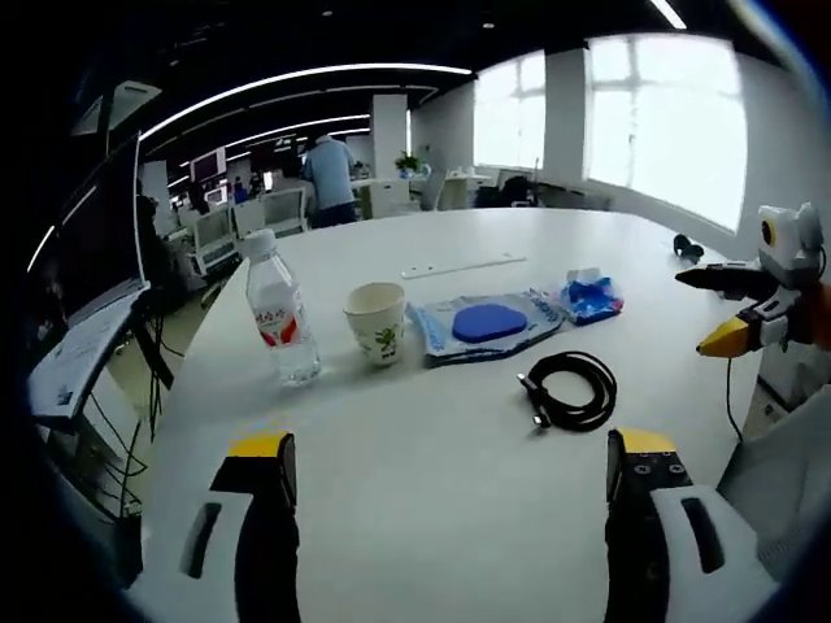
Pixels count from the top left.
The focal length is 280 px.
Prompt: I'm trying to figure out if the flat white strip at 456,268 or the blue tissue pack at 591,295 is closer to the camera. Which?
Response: The blue tissue pack is closest.

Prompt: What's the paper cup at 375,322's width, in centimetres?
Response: 6.0cm

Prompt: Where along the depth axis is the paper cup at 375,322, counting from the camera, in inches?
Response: 11.0in from the camera.

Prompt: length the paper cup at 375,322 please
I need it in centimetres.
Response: About 9.8cm, I think.

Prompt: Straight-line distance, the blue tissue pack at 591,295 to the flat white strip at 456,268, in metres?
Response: My estimate is 0.276m.

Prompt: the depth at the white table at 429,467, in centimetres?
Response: It's roughly 21.1cm from the lens.

